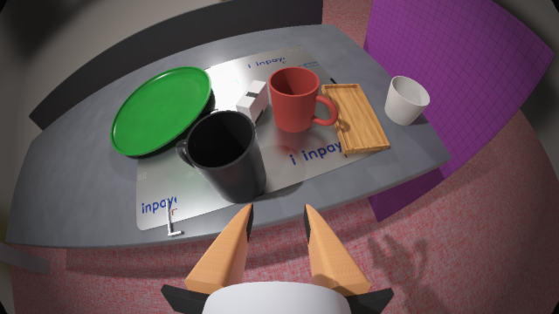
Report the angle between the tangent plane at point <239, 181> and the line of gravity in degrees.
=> 0°
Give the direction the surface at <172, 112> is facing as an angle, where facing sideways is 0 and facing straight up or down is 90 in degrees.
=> 90°
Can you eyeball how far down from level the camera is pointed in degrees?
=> 59°
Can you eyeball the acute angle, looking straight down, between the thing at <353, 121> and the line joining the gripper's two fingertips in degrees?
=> 83°
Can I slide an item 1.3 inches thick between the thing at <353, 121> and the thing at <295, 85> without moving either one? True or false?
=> false
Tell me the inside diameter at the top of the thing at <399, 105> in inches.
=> 3.1 inches
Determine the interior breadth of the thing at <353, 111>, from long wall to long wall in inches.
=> 2.9 inches
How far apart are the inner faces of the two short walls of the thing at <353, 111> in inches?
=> 5.9 inches
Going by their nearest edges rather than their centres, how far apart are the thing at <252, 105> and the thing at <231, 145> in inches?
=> 2.2 inches
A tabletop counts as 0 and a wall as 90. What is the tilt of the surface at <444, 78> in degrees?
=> 90°
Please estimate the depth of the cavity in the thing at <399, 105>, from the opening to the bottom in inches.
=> 2.2 inches
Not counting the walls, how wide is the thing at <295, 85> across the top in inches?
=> 2.7 inches
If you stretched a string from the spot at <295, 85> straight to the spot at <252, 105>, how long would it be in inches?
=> 3.2 inches
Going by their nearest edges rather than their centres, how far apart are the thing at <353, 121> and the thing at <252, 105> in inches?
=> 4.2 inches
